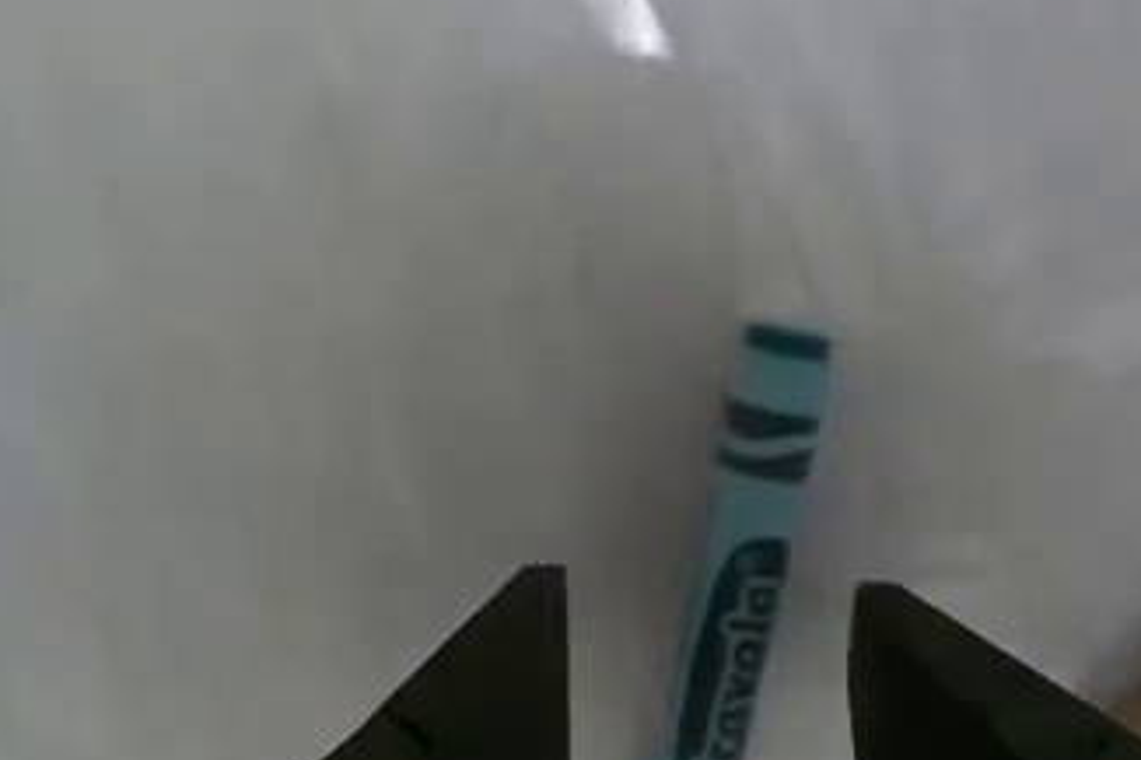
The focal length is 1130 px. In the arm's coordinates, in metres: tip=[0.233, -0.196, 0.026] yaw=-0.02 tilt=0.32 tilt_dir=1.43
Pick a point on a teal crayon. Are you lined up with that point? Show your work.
Teal crayon: pixel (726, 646)
Where the gripper would land: (716, 624)
Gap right in the image ≈ 0.001 m
Gap up in the image ≈ -0.003 m
Image right, in the arm's axes = (cos(yaw), sin(yaw)) = (cos(-0.02), sin(-0.02)) = (1.000, -0.020)
Image up, in the arm's axes = (-sin(yaw), cos(yaw)) = (0.020, 1.000)
Move = gap right × image right + gap up × image up = 0.001 × (1.000, -0.020) + (-0.003) × (0.020, 1.000) = (0.001, -0.003) m
New position = tip + move = (0.233, -0.196) + (0.001, -0.003) = (0.234, -0.199) m
Distance to move = √(0.001² + (-0.003)²) = 0.003 m
Lined up (within 0.02 m)? 0.003 < 0.02, so yes
